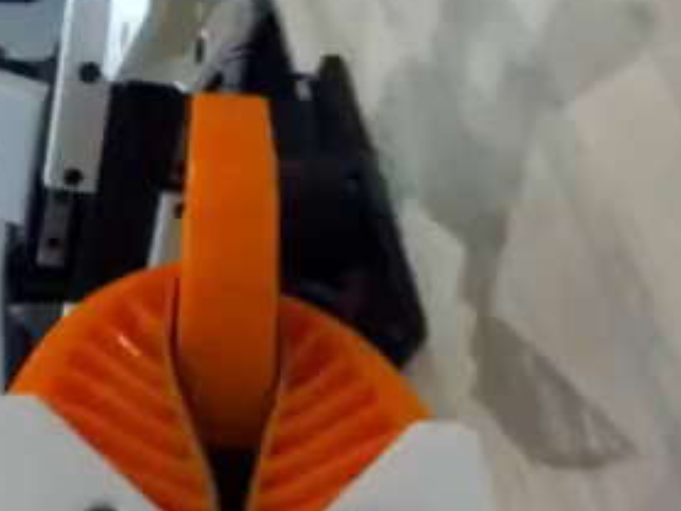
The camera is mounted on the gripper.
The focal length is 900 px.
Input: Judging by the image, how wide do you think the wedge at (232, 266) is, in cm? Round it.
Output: 2 cm
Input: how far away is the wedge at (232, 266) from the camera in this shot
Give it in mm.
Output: 177 mm
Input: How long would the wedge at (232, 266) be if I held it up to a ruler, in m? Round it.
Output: 0.07 m
